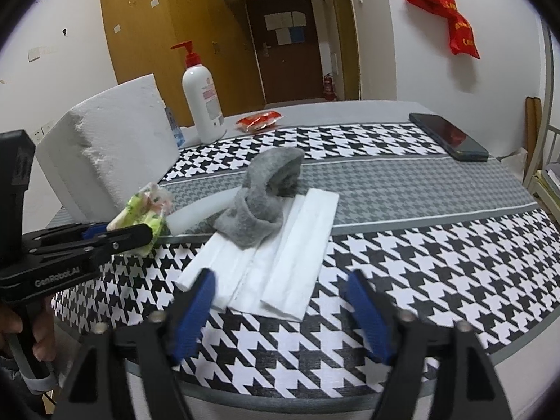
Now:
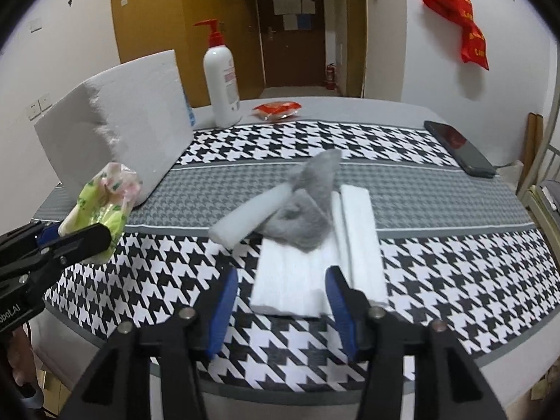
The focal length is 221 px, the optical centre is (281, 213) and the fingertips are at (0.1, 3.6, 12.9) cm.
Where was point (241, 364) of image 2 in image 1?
[228, 367]
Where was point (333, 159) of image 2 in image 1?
[273, 157]
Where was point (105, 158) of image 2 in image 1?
[93, 177]
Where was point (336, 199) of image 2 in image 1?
[298, 199]
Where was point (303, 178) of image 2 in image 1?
[247, 178]
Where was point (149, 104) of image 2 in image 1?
[132, 126]
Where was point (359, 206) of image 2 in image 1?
[322, 203]
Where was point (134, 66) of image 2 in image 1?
[117, 92]
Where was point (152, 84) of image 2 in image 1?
[135, 107]
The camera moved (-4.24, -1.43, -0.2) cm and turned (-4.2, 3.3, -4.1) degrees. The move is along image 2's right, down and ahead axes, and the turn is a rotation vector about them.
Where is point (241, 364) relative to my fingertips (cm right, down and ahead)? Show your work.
Match in image 1: (228, 367)
Lens distortion: too large to triangulate
Estimated depth ≈ 11.3 cm
Right of the camera ≈ -2.4 cm
Down from the camera ≈ 9.4 cm
From the fingertips = (right, down, depth) − fingertips = (-2.4, 9.4, 11.3) − (0.1, 3.6, 12.9) = (-2.5, 5.8, -1.6) cm
Would the fingertips close on that exact spot? no
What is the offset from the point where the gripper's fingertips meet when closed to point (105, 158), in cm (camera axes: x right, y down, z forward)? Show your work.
Match in image 1: (93, 177)
Lens distortion: too large to triangulate
Estimated depth ≈ 17.2 cm
Right of the camera ≈ -18.4 cm
Down from the camera ≈ -5.8 cm
From the fingertips = (right, down, depth) − fingertips = (-18.4, -5.8, 17.2) − (0.1, 3.6, 12.9) = (-18.5, -9.4, 4.3) cm
Would the fingertips close on that exact spot? no
